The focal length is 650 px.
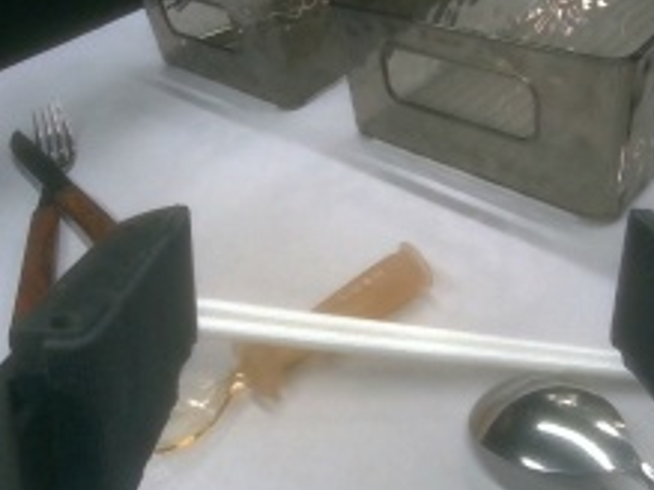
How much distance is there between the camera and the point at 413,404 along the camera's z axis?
223 mm

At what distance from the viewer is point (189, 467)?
0.221 meters

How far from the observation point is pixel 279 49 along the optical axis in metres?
0.367

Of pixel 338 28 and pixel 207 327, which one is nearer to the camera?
pixel 207 327

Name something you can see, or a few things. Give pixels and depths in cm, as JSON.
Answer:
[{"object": "spoon", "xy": [550, 431], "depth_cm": 19.8}]

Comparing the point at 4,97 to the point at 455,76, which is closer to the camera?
the point at 455,76

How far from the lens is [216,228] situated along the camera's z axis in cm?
31.8

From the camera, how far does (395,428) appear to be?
0.711 ft

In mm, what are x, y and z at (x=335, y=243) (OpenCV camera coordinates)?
(4, -1, 293)

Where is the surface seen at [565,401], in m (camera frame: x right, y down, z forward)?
(0.075, 0.049, 0.205)

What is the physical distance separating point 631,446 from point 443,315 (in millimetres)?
81

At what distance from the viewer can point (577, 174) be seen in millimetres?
260

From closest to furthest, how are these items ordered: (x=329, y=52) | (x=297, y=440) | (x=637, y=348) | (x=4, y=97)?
(x=637, y=348) < (x=297, y=440) < (x=329, y=52) < (x=4, y=97)

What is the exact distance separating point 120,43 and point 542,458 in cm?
46.4

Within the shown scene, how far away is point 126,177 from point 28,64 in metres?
0.232

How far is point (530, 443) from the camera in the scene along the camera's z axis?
0.646 ft

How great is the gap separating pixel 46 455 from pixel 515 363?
18.6 cm

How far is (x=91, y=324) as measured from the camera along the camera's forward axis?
67mm
